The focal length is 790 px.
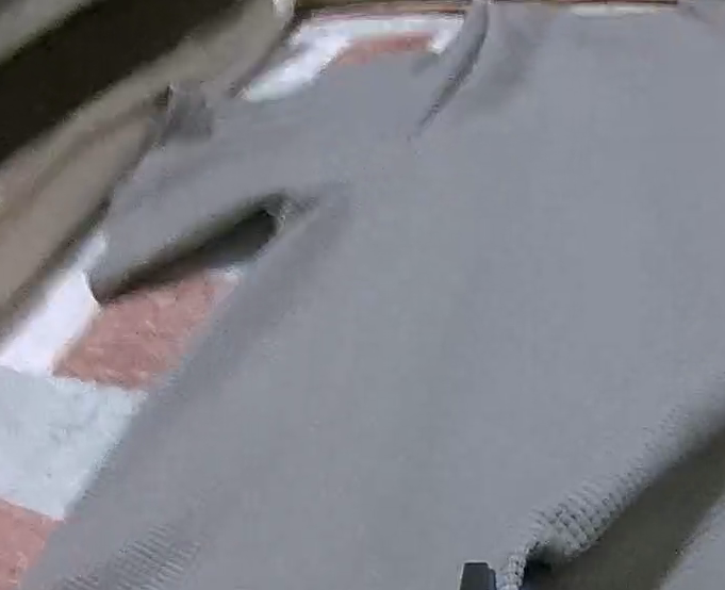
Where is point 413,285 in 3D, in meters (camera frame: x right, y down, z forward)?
(0.018, -0.003, 0.289)

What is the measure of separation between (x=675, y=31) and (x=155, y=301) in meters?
0.315

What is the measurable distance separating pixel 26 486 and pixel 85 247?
167mm

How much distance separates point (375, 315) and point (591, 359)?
0.081 meters

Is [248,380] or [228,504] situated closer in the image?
[228,504]

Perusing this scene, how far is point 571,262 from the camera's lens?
0.275 metres

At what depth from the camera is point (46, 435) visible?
316 mm

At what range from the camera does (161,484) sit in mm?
255

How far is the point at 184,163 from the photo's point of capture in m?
0.445

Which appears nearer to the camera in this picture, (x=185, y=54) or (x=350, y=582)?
(x=350, y=582)

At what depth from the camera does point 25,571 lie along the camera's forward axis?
26.2 cm

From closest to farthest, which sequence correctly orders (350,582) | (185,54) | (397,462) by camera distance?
(350,582) < (397,462) < (185,54)

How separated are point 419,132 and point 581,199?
0.323ft

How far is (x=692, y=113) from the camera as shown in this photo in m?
0.336

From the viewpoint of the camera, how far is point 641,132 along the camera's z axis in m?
0.331

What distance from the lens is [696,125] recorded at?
1.075 ft

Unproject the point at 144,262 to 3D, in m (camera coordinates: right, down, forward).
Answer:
(-0.106, -0.017, 0.377)
